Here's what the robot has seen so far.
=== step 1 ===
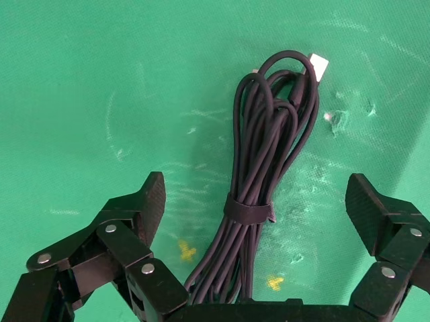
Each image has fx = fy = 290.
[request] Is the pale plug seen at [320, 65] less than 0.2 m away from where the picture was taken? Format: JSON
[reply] {"value": true}
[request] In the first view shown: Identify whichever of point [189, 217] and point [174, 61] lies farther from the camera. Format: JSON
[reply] {"value": "point [189, 217]"}
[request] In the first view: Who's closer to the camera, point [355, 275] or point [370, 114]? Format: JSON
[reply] {"value": "point [370, 114]"}
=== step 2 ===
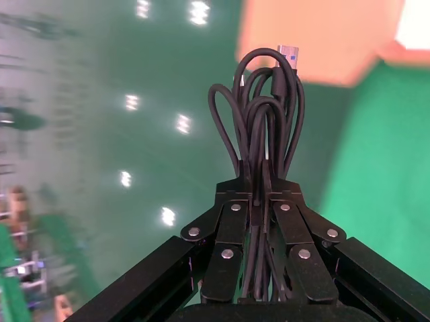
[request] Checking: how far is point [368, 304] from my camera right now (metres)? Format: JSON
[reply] {"value_m": 0.086}
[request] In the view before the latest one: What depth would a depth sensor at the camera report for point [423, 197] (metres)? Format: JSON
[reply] {"value_m": 0.152}
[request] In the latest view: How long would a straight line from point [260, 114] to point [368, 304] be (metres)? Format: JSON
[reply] {"value_m": 0.093}
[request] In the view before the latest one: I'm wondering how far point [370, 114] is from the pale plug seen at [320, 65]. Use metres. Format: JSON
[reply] {"value_m": 0.036}
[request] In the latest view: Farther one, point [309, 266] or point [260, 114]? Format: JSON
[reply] {"value": "point [260, 114]"}
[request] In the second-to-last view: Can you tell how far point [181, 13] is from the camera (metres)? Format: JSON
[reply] {"value_m": 0.133}
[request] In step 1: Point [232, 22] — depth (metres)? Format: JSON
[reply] {"value_m": 0.133}
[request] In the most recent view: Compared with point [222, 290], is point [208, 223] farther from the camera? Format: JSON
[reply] {"value": true}
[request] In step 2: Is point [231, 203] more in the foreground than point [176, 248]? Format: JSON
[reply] {"value": false}
